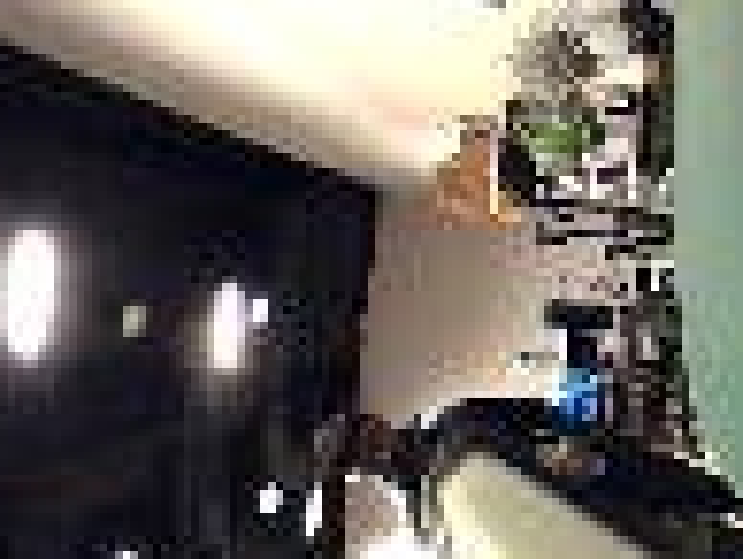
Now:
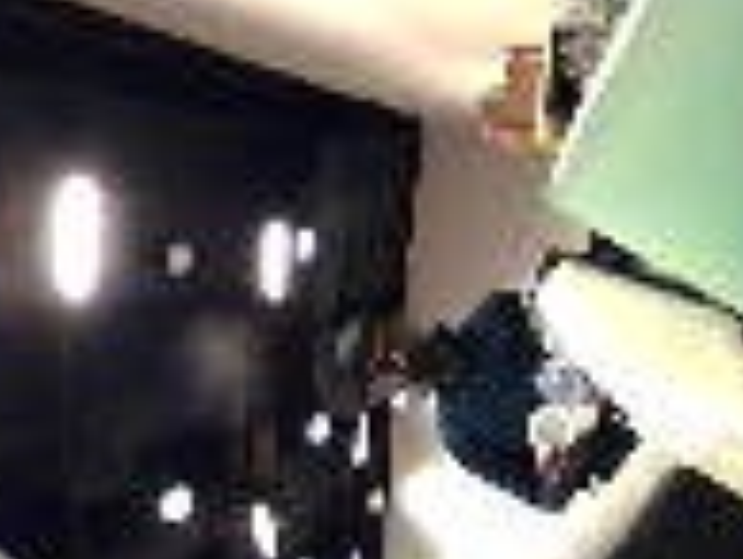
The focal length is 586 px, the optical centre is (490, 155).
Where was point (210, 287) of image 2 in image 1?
[163, 350]
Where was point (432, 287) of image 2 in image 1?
[385, 359]
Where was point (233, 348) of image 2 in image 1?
[183, 413]
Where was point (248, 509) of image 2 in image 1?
out of view
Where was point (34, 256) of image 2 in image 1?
out of view
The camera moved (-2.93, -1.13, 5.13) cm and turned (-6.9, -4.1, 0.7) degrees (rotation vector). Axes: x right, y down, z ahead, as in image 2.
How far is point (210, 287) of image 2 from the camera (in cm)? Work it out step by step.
Same point in image 1: (163, 350)
Lens distortion: too large to triangulate
Estimated depth: about 383.0 cm
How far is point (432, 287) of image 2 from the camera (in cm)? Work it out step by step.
Same point in image 1: (385, 359)
Lens distortion: too large to triangulate
Estimated depth: about 571.5 cm
